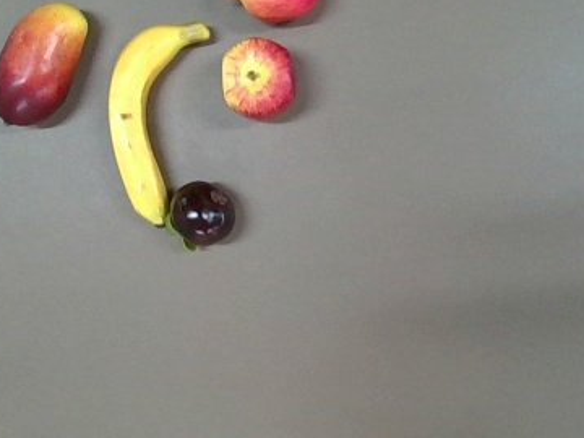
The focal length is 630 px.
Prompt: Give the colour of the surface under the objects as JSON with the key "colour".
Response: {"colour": "grey"}

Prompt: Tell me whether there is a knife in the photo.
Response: No, there isn't.

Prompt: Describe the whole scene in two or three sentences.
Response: Several pieces of produce lie on a plain grey surface, grouped toward the upper left. They include a mango, a banana, a red and yellow apple, a partly visible reddish fruit at the top edge, and a round, glossy dark item with a green part. The rest of the surface is empty.

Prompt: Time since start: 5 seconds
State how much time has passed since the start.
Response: 5 seconds

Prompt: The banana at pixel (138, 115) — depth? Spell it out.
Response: Fifty-eight centimetres

